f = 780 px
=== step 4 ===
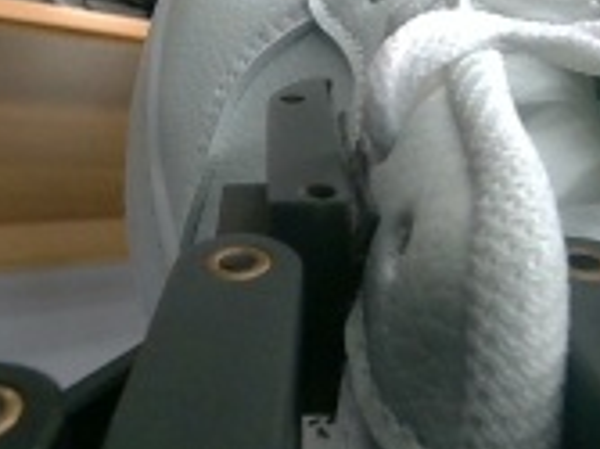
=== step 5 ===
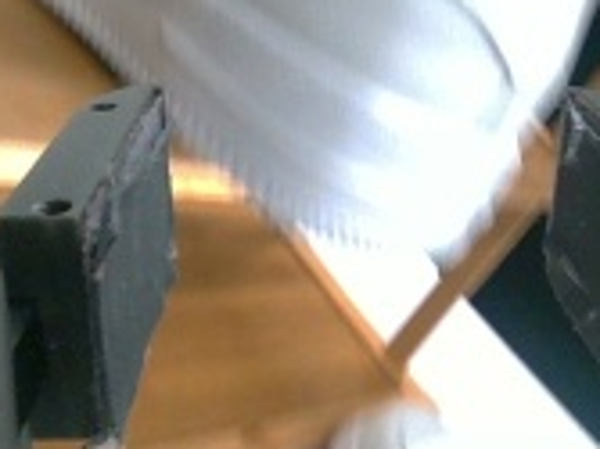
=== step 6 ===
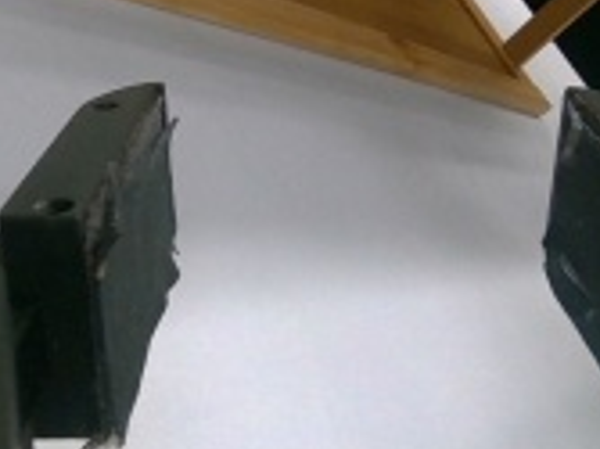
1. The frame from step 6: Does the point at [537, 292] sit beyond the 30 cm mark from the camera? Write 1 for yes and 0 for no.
1
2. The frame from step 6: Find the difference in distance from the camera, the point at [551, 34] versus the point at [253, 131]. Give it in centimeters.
About 21.9 cm.
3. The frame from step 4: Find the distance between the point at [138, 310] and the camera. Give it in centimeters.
Roughly 36.9 cm from the viewpoint.
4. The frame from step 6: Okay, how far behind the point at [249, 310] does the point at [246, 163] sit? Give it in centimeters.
I'd say 4.1 cm.
